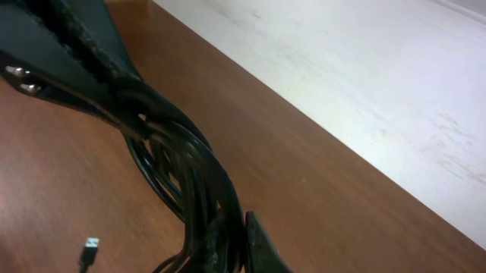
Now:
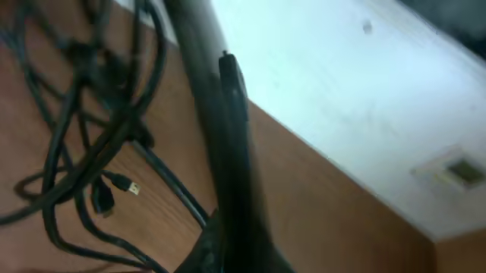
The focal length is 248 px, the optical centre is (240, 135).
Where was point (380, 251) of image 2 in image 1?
out of view
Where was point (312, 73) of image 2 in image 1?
[430, 117]
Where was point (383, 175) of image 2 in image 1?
out of view
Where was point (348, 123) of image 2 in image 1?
out of view
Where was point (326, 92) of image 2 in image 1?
[451, 141]
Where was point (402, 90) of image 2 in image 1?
out of view
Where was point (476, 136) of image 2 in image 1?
out of view
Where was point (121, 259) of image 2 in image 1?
out of view
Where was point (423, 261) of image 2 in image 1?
out of view
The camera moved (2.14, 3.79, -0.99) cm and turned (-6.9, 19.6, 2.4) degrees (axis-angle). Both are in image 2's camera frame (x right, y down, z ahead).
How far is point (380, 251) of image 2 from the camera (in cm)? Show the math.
In image 1: out of view, so can't triangulate
Depth ≈ 62.6 cm
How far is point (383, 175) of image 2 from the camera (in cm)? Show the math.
In image 1: out of view, so can't triangulate
Depth ≈ 68.9 cm
